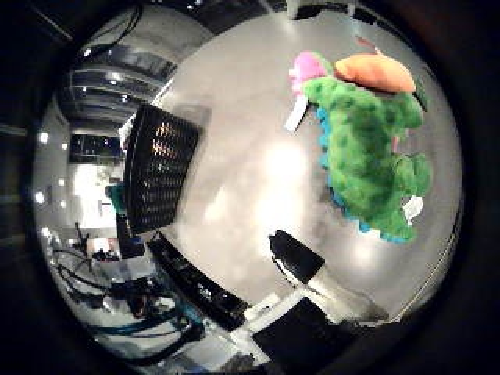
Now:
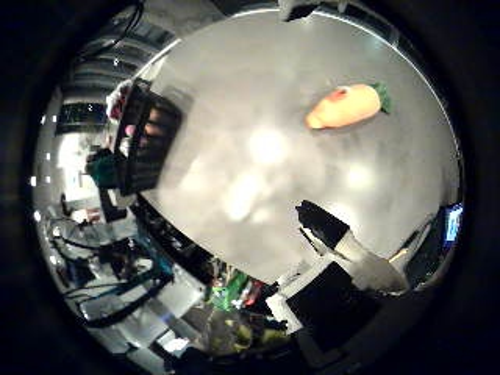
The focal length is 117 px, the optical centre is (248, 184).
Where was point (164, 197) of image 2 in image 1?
[185, 233]
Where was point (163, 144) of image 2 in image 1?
[180, 169]
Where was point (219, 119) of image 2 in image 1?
[253, 125]
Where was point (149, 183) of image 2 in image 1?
[167, 217]
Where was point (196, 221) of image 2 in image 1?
[231, 269]
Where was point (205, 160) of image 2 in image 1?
[239, 184]
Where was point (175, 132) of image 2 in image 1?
[193, 154]
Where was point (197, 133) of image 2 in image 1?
[223, 149]
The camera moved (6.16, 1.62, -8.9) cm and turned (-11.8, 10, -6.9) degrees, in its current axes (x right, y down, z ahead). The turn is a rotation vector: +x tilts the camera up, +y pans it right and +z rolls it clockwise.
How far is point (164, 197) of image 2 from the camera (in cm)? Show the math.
Same point in image 1: (185, 233)
Lens distortion: too large to triangulate
Depth by eye ≈ 37.5 cm
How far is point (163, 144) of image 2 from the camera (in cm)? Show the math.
Same point in image 1: (180, 169)
Lens distortion: too large to triangulate
Depth by eye ≈ 30.8 cm
